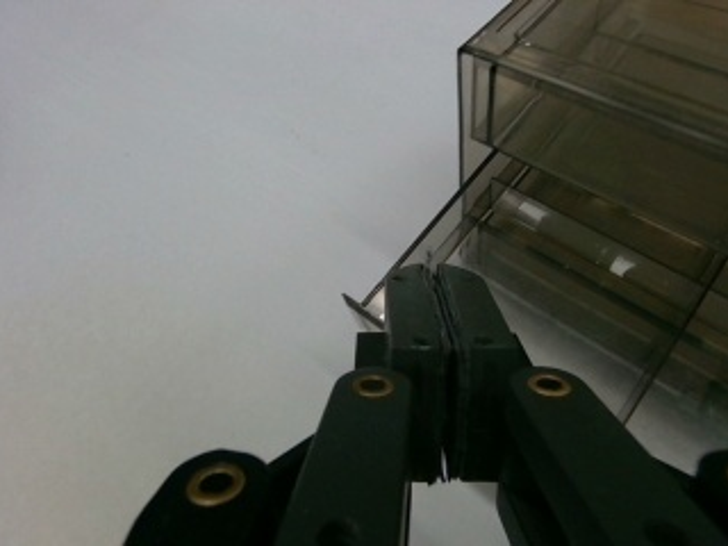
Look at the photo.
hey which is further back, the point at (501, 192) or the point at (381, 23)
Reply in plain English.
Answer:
The point at (381, 23).
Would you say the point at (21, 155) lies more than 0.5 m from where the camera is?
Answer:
nope
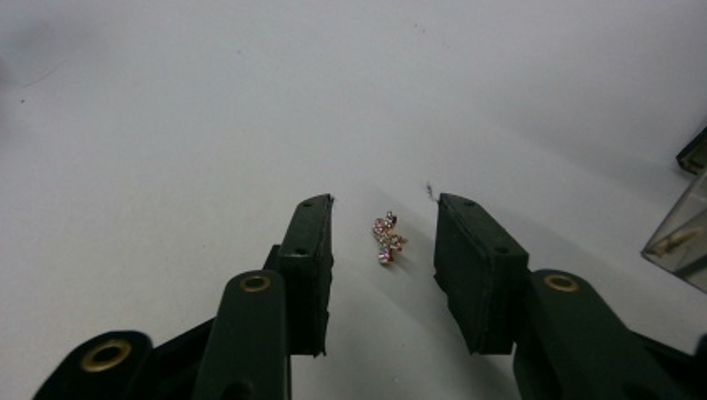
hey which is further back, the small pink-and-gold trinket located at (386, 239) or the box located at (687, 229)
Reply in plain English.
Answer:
The small pink-and-gold trinket.
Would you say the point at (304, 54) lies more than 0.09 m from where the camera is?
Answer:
yep
